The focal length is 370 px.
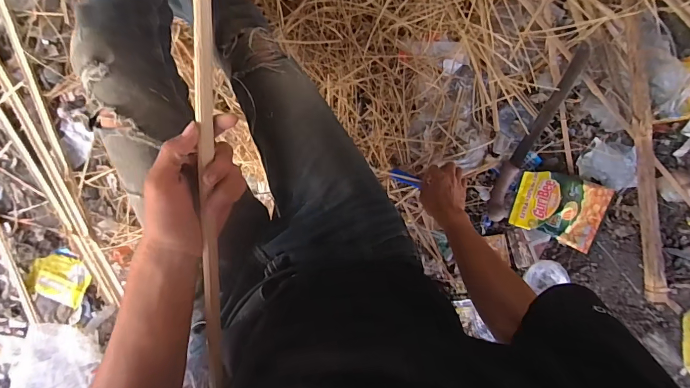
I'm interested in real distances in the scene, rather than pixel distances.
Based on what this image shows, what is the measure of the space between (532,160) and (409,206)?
0.286 metres

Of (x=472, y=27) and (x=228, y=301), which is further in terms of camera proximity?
(x=472, y=27)

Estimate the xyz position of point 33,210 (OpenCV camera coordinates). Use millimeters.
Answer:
(-736, 36, 945)

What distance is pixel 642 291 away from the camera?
724mm

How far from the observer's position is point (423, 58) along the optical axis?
79.3cm

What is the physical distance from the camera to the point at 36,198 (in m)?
0.951

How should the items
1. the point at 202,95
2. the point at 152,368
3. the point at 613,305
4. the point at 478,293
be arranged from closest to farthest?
the point at 202,95
the point at 152,368
the point at 478,293
the point at 613,305

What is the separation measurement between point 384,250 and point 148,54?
40.2cm

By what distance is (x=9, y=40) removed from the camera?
3.020ft

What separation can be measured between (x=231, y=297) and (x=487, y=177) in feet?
1.921

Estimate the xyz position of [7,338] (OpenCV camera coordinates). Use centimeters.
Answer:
(-79.2, 33.9, 95.8)

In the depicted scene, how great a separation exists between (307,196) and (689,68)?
782 mm

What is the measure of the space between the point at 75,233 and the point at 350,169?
0.731 metres

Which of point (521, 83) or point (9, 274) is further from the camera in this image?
point (9, 274)

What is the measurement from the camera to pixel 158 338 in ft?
1.261

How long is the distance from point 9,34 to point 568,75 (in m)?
1.264

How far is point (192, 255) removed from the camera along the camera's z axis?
38.4cm

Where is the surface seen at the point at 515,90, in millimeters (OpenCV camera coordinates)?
(373, -227, 772)

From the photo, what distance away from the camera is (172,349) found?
0.401 meters

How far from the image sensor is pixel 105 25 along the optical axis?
46.3 centimetres

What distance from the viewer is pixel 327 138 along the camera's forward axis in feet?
1.813

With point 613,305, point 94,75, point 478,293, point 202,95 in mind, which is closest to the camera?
point 202,95

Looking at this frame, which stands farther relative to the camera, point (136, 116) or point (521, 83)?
point (521, 83)
